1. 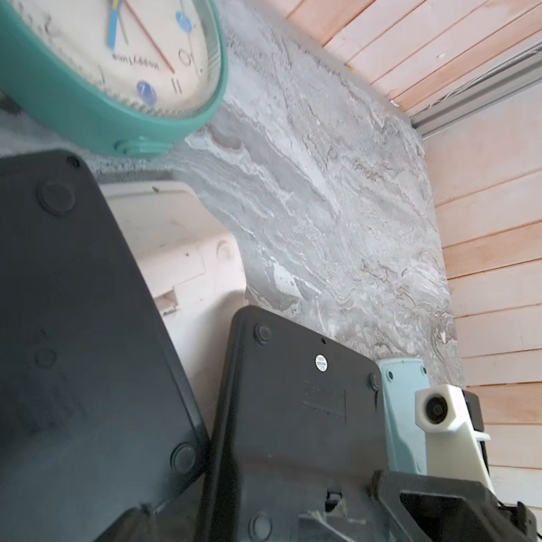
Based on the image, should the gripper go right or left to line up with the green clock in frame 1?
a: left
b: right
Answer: a
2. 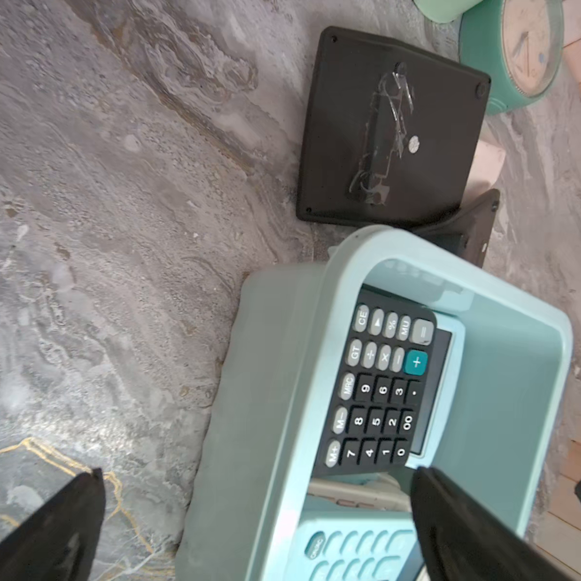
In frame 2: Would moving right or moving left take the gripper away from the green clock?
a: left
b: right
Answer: a
